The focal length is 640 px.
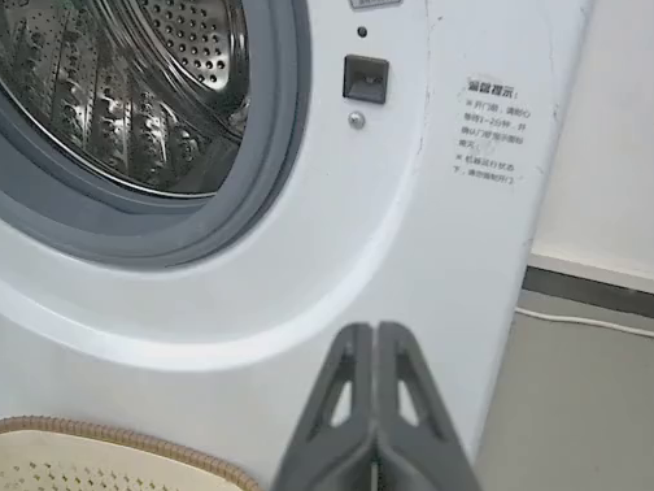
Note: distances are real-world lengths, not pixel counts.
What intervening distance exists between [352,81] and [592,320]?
2.313 feet

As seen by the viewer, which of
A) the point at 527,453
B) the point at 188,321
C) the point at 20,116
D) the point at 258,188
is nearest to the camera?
the point at 258,188

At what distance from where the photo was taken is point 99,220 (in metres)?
0.495

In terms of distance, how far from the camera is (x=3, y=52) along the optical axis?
53.4 cm

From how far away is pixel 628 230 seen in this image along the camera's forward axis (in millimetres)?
854

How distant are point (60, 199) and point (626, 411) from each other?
2.222ft

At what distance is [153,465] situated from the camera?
544 millimetres

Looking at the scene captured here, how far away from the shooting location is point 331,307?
399 millimetres

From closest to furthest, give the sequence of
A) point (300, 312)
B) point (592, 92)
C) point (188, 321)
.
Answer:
point (300, 312), point (188, 321), point (592, 92)

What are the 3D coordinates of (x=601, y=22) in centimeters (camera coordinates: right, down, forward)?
(31.6, -25.7, 74.2)

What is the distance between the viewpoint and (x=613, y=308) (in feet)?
2.987

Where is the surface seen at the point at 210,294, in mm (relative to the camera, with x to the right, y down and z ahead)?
(-83, 35, 454)

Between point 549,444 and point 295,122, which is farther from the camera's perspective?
point 549,444

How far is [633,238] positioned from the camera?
0.856 m

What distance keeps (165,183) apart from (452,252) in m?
0.274

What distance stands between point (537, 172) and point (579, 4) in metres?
0.074

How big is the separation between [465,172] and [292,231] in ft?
0.416

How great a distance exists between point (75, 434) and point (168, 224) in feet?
0.774

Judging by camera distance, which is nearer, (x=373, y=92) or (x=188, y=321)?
(x=373, y=92)

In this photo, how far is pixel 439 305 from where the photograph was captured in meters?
0.358

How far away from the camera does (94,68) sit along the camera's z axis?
19.76 inches

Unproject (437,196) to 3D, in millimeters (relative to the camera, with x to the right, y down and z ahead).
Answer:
(56, -24, 324)

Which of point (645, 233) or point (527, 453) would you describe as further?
point (645, 233)
